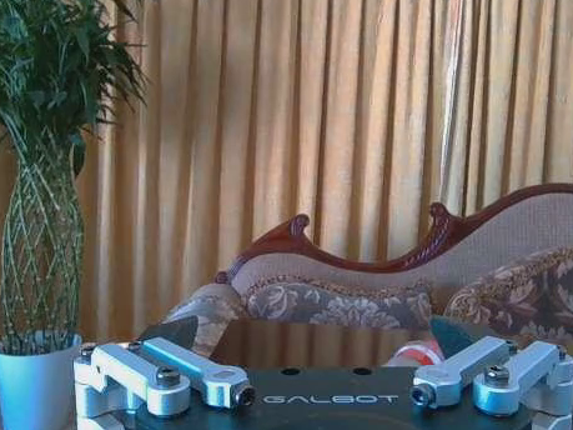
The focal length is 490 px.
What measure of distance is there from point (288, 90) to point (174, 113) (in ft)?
2.00

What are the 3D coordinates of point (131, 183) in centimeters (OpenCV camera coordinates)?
(-81.5, -16.8, 259.5)

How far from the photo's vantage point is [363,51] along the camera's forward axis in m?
2.49

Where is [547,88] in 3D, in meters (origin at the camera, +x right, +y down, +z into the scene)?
(1.339, -0.651, 2.493)

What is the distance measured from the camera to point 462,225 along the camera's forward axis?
6.654 ft

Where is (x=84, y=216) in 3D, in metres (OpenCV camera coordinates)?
(-1.056, 0.009, 2.570)

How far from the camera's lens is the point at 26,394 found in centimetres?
187.7

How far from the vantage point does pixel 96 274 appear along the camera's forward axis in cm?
262.7

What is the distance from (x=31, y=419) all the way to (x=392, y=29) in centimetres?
237.3

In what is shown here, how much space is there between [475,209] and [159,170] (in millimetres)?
1657

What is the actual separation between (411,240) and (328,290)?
849 mm

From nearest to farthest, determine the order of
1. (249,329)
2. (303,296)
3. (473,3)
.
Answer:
(249,329), (303,296), (473,3)

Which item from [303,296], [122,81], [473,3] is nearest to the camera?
[303,296]

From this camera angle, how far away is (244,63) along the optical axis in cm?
252.6

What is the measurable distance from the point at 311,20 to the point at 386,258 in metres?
1.28

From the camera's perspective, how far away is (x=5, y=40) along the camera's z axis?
1.74m

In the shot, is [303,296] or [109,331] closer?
[303,296]

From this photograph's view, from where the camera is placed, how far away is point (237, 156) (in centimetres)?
257.8

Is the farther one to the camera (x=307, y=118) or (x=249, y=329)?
(x=307, y=118)

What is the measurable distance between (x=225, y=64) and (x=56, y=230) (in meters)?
1.18

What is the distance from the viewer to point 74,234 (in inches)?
78.76

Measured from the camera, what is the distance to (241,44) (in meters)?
2.52

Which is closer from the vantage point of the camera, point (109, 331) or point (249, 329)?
point (249, 329)
